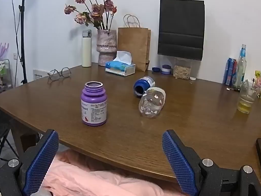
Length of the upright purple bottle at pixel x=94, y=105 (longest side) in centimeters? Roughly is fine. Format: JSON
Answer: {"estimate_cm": 11}
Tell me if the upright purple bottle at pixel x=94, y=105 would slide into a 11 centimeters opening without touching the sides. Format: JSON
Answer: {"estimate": true}
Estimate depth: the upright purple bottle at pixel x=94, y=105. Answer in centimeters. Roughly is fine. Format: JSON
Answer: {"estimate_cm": 35}
